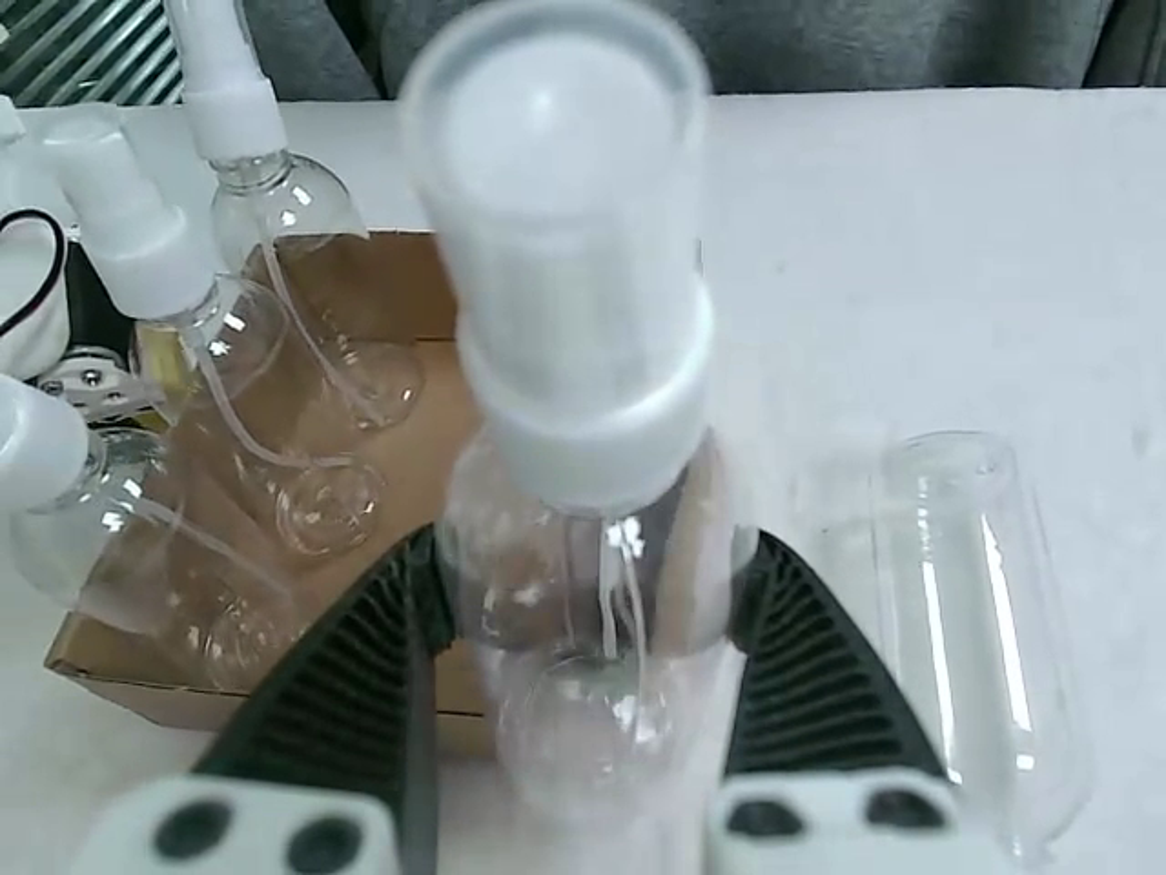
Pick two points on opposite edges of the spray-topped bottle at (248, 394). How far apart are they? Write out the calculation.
Real span: about 14.7 cm
Opposite edges: (66, 114), (347, 547)
Span in pixels = sqrt((347 - 66)^2 + (547 - 114)^2) = 516 px
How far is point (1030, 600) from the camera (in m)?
0.241
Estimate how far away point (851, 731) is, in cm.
9.0
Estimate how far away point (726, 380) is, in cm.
30.4
